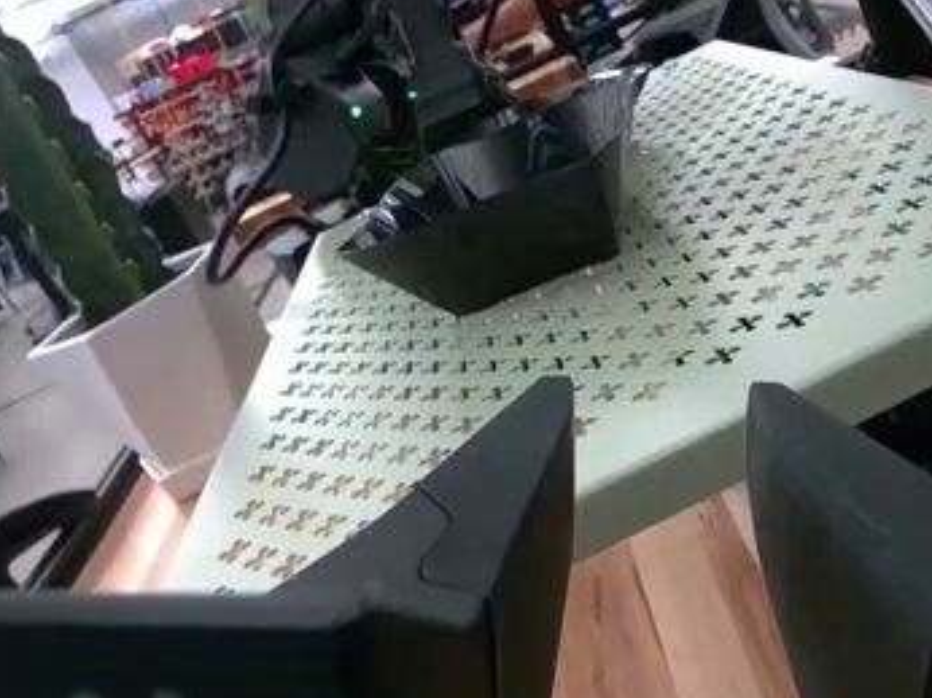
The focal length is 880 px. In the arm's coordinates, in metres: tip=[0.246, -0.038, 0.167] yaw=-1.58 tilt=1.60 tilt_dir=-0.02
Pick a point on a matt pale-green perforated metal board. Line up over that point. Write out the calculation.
Matt pale-green perforated metal board: pixel (809, 281)
Where the gripper would land: (777, 641)
Gap right in the picture ≈ 0.031 m
Gap up in the picture ≈ 0.097 m
Picture right, in the arm's axes = (cos(yaw), sin(yaw)) = (cos(-1.58), sin(-1.58)) = (-0.009, -1.000)
Picture up, in the arm's axes = (-sin(yaw), cos(yaw)) = (1.000, -0.009)
Move = gap right × picture right + gap up × picture up = 0.031 × (-0.009, -1.000) + 0.097 × (1.000, -0.009) = (0.097, -0.032) m
Target = tip + move = (0.246, -0.038) + (0.097, -0.032) = (0.343, -0.070) m
Length of the move = √(0.097² + (-0.032)²) = 0.102 m
Lined up before moving (within 0.02 m)? 0.102 ≥ 0.02, so no
